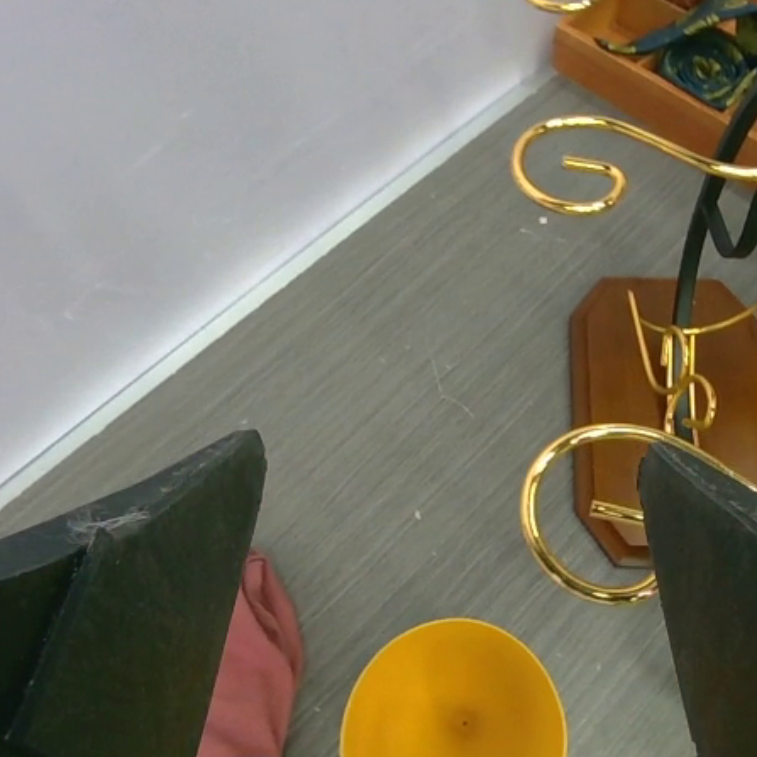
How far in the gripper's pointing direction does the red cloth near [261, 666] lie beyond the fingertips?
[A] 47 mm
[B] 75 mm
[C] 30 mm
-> C
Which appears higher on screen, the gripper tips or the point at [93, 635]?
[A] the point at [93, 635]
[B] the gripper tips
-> B
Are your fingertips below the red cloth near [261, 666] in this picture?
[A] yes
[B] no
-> B
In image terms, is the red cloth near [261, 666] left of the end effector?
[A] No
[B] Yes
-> B
